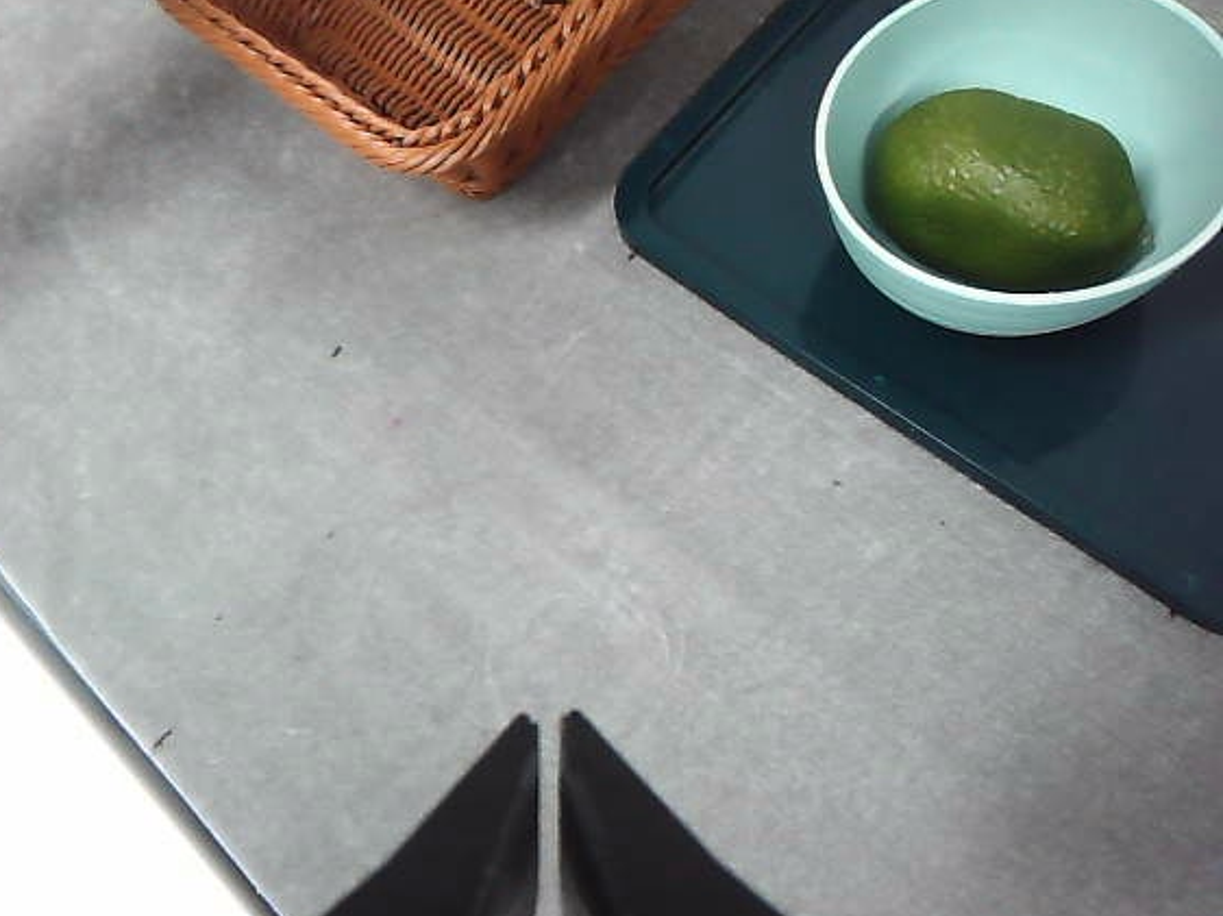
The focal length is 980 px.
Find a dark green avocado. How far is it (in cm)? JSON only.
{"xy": [1004, 190], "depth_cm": 29.0}
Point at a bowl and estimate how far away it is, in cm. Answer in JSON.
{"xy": [854, 142], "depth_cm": 31.4}
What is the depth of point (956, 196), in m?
0.29
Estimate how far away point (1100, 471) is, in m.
0.30
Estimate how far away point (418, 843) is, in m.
0.09
